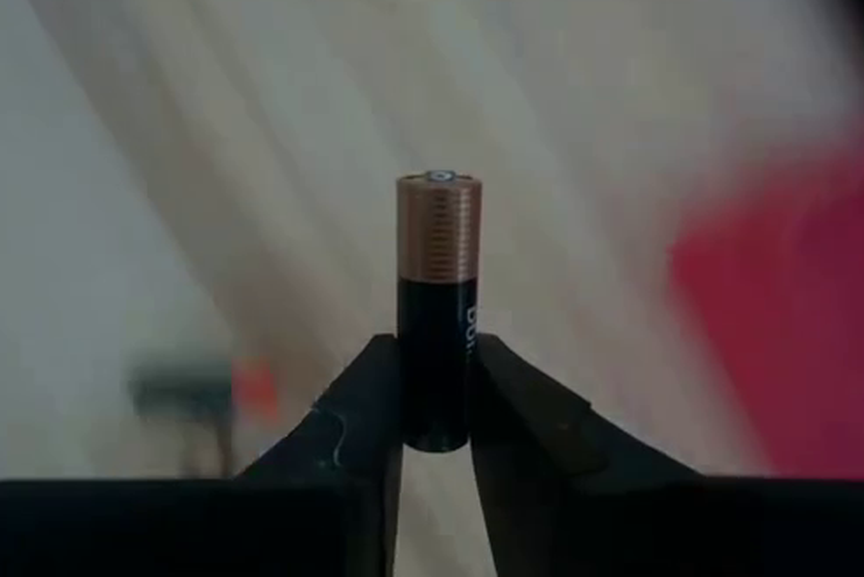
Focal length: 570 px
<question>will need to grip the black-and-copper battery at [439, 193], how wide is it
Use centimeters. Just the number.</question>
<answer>1.3</answer>
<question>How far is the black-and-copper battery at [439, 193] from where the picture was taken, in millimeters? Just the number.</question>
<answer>86</answer>
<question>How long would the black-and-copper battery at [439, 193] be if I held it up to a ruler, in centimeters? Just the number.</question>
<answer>4.7</answer>
